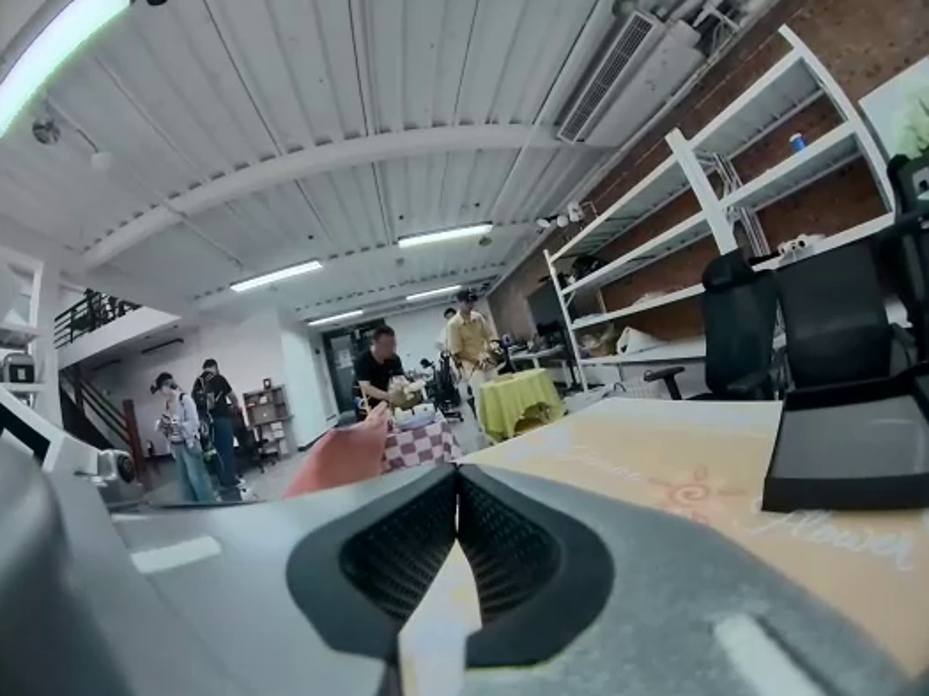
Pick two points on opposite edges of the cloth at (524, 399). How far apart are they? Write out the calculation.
Actual size ≈ 67.4 cm
Endpoints: (478, 418), (555, 387)
Size in the image = √((555 - 478)² + (418 - 387)²) = 83 px
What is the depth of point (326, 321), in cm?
507.8
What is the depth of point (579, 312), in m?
3.361
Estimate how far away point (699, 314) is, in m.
1.875
